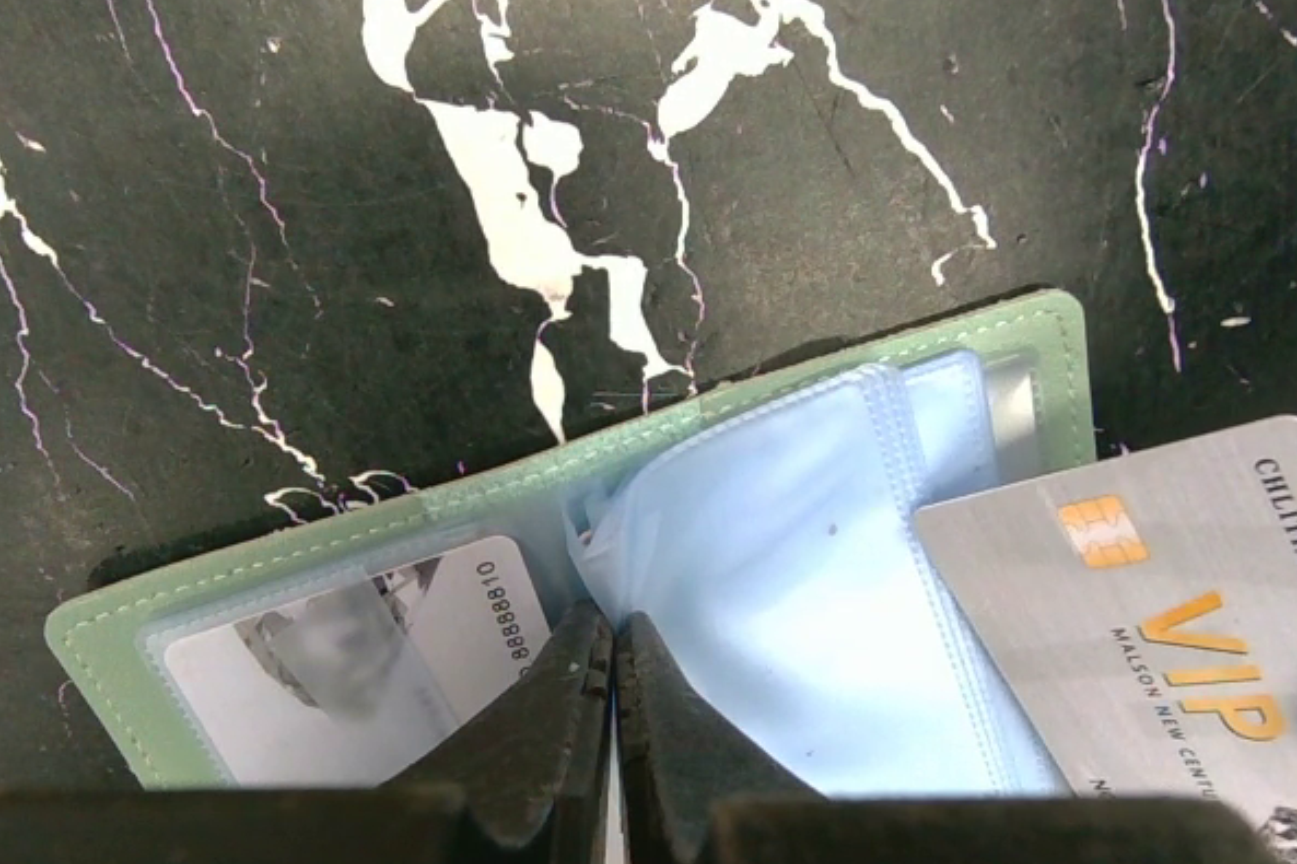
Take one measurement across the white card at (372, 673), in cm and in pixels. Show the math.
Real size ≈ 5.7 cm
Endpoints: (205, 738), (540, 608)
Apparent size = √((540 − 205)² + (738 − 608)²) = 359 px
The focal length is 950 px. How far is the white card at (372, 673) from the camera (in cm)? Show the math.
Depth = focal length × real size ÷ apparent size = 950 × 5.7 ÷ 359 = 15.1 cm
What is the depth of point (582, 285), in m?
0.132
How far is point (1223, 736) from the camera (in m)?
0.137
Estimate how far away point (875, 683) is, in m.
0.158
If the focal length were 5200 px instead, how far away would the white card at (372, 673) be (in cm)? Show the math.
Depth = focal length × real size ÷ apparent size = 5200 × 5.7 ÷ 359 = 82.6 cm
